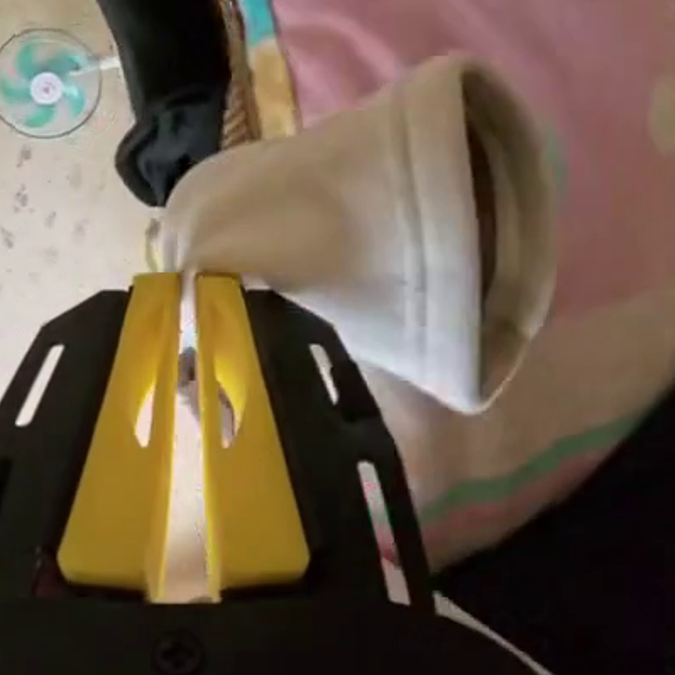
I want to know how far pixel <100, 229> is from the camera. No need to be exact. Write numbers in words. one hundred sixty-seven centimetres
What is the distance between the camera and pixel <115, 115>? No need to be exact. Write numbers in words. one hundred fifty-four centimetres
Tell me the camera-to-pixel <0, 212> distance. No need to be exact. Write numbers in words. one hundred forty-seven centimetres
